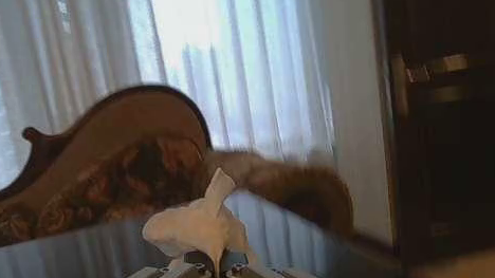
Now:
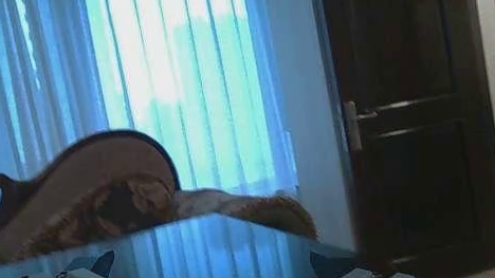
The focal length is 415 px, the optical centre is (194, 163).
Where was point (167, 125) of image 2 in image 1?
[200, 75]
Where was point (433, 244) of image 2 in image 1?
[476, 214]
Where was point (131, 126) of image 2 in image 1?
[163, 79]
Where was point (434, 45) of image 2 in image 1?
out of view
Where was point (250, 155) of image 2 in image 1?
[285, 110]
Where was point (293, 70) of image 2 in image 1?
[338, 20]
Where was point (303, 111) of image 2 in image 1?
[345, 66]
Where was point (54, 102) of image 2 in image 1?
[84, 50]
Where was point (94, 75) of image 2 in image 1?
[125, 22]
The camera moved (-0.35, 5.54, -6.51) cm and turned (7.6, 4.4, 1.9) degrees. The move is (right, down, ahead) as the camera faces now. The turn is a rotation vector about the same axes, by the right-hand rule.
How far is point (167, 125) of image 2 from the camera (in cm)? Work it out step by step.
Match in image 1: (200, 75)
Lens distortion: small
With the camera's turn undone = (200, 75) rotated by (-7.6, -4.4, -1.9) degrees = (166, 132)
Shift in y = 132 - 125 = 7 px, too small to triangulate
Estimated depth ≈ 272.5 cm
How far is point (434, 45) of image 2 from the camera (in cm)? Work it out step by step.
Match in image 1: out of view, so can't triangulate
Estimated depth ≈ 203.5 cm
